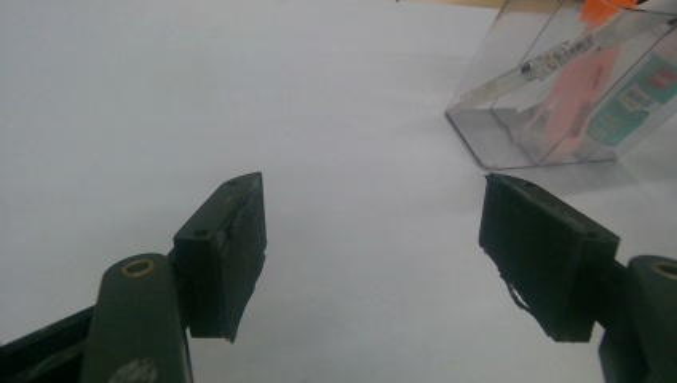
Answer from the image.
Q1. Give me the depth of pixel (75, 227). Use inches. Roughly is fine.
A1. 5 in

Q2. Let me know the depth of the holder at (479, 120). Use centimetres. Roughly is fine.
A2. 21 cm

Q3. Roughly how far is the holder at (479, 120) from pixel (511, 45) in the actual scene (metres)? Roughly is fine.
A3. 0.04 m

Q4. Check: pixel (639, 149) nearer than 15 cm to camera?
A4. no

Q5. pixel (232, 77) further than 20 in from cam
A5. no

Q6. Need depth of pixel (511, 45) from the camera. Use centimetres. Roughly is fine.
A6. 18 cm

